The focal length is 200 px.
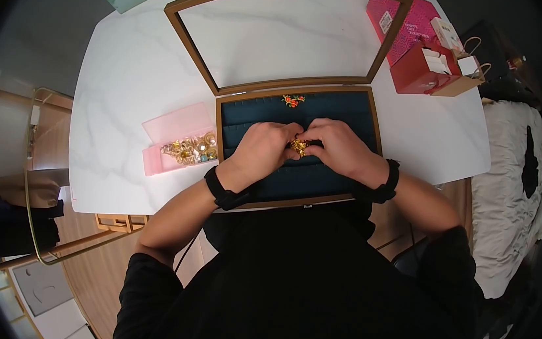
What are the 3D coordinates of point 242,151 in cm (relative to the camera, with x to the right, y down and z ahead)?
(-4.8, -3.1, 33.6)

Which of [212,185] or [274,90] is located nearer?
[212,185]

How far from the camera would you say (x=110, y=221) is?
109.2cm

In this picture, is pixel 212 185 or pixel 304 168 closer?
pixel 212 185

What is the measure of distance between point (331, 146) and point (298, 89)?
0.16m

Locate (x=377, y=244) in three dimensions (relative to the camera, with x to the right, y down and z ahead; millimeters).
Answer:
(679, 476, 1092)

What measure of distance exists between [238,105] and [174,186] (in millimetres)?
246

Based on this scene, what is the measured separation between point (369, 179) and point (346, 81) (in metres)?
0.22

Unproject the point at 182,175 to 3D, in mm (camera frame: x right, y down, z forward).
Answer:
(-208, 14, 445)

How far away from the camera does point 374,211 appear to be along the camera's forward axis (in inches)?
43.07

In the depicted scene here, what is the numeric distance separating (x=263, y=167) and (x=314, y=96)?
208 mm

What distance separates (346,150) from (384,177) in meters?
0.08

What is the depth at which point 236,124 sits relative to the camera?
1.396 ft

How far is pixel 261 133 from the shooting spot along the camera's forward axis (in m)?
0.32

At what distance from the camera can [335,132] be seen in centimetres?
31.4

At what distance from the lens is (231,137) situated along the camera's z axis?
0.43 meters

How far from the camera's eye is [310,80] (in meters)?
0.39

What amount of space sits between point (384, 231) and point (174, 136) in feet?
3.98

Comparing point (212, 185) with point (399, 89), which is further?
point (399, 89)

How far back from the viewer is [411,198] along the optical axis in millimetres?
280

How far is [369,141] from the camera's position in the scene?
0.40 m
